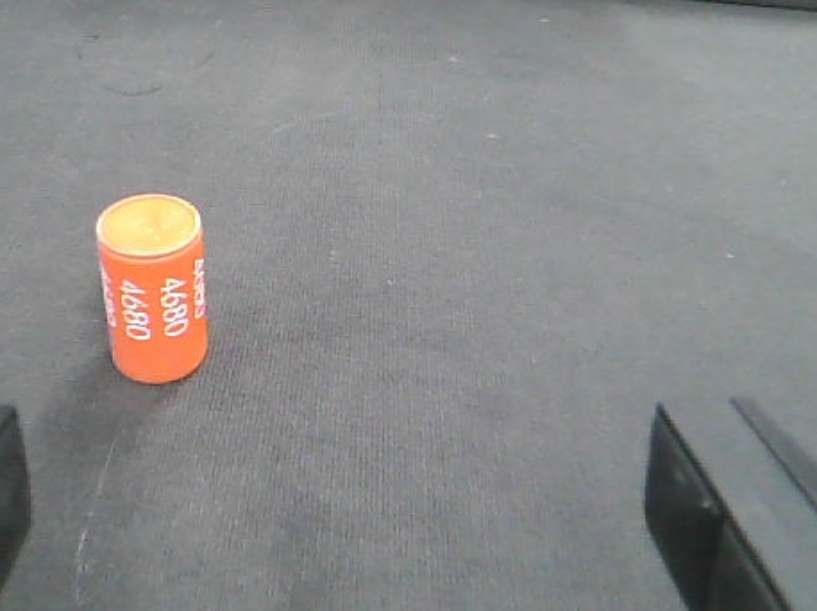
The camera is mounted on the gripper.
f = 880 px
Query: Looking at the orange canister at x=149, y=234, how wide is it (millimetres)?
Result: 44 millimetres.
Query: Before I go further, how long is the orange canister at x=149, y=234 (millimetres)?
Result: 88 millimetres.
Query: Give me the depth of the orange canister at x=149, y=234. Report lengths in millimetres.
Result: 385 millimetres.
